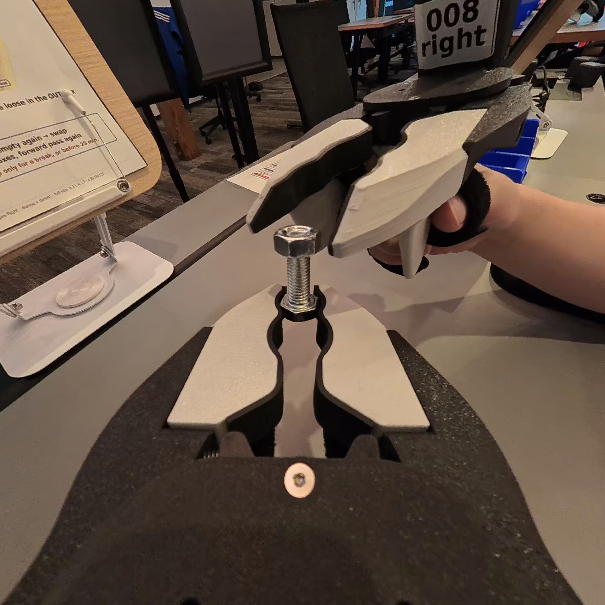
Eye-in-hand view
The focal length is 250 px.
Range to the silver bolt near (297,271) (inches)? A rough figure will do. Approximately 4 inches
Range to the thin hex nut near (299,307) (inches)? A rough figure will do. Approximately 4 inches
Range to the spot at (58,443) (inches)? A rough figure will do. Approximately 10 inches
Range to the white base plate near (82,294) (inches)? A rough figure will do. Approximately 14 inches
Range to the grey table near (425,343) (inches)? A rough figure will do. Approximately 11 inches
Range to the spot at (22,462) (inches)? A rough figure will do. Approximately 9 inches
Depth check: which is nearer the camera, the instruction sheet near (65,131) or the spot at (403,212)? The spot at (403,212)
